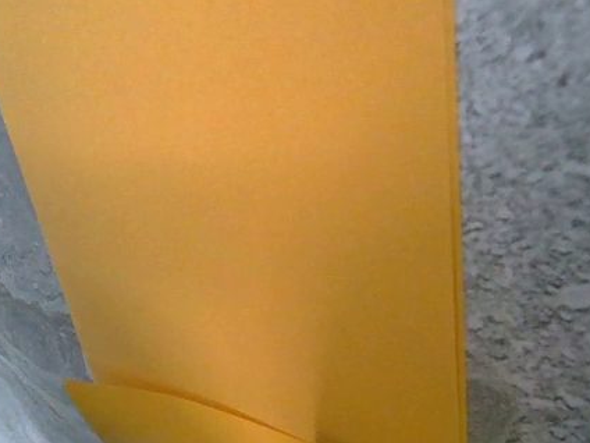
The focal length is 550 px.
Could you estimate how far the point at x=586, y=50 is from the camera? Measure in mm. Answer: It's 48mm away.
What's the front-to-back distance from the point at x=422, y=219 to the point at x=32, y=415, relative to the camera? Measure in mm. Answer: By about 122mm.
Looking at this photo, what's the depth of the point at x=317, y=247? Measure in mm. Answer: Approximately 76mm.
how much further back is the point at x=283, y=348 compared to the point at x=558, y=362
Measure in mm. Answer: It's 30mm deeper.
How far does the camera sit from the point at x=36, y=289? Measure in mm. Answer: Looks like 145mm.
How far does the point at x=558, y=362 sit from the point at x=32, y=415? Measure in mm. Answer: I'd say 183mm.
